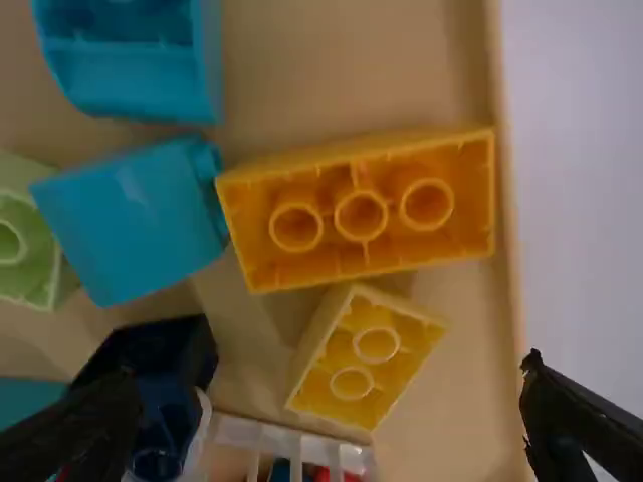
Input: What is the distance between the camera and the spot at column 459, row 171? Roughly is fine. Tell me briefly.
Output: That's 4 in.
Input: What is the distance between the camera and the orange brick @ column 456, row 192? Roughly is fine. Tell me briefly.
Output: That's 4 in.
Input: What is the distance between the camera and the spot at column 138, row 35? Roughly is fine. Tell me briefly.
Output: That's 3 in.
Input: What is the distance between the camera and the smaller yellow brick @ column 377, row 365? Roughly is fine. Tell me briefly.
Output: That's 5 in.
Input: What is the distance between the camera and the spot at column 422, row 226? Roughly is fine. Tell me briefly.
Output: That's 4 in.
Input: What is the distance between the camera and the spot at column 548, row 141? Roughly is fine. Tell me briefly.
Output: That's 5 in.
